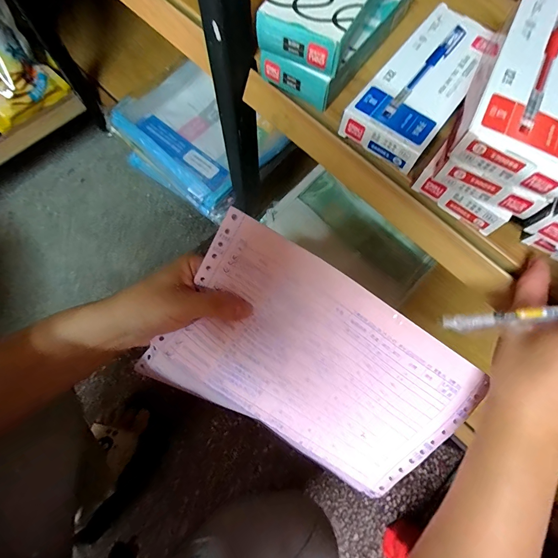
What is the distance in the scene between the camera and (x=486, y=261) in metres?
0.27

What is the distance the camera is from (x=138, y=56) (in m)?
0.89

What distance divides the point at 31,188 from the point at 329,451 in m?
0.89

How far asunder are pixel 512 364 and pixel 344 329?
0.11 metres

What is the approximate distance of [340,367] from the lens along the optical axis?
26.6cm

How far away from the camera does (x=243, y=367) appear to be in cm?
26.6

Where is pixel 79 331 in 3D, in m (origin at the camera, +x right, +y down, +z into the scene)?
(-0.153, 0.040, 0.254)

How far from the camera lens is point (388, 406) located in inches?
10.50

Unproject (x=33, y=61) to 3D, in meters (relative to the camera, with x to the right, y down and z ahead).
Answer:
(-0.499, -0.442, 0.673)

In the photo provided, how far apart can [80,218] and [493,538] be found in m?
0.93

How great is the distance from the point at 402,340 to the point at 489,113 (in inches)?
6.18

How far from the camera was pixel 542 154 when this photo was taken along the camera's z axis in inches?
7.60

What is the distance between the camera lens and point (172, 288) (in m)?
0.26

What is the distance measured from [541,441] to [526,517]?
0.05m

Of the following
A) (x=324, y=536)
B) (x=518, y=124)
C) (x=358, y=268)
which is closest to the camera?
(x=518, y=124)

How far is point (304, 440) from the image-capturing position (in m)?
0.28

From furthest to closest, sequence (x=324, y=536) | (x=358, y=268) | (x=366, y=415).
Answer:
(x=358, y=268)
(x=324, y=536)
(x=366, y=415)

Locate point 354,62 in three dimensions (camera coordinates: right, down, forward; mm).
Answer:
(64, -183, 281)

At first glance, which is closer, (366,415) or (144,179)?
(366,415)

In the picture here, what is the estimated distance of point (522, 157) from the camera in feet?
0.63

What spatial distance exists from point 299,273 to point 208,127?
45.5cm

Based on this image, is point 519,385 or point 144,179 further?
point 144,179

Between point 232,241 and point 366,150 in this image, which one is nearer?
point 232,241
